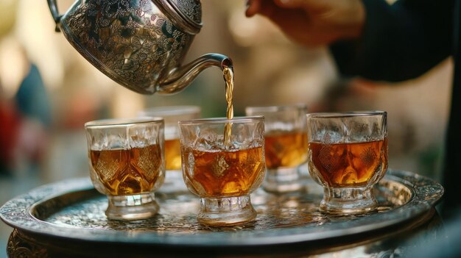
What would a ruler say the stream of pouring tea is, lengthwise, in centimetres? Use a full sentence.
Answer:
At its longest, the stream of pouring tea measures roughly 5.6 cm.
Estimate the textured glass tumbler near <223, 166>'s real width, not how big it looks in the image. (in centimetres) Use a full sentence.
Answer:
Edge to edge, the textured glass tumbler near <223, 166> spans 5.5 cm.
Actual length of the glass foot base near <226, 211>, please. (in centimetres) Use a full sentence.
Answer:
The actual length of the glass foot base near <226, 211> is close to 3.9 cm.
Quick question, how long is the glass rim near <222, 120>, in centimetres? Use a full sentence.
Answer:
The estimated length of the glass rim near <222, 120> is 6.0 cm.
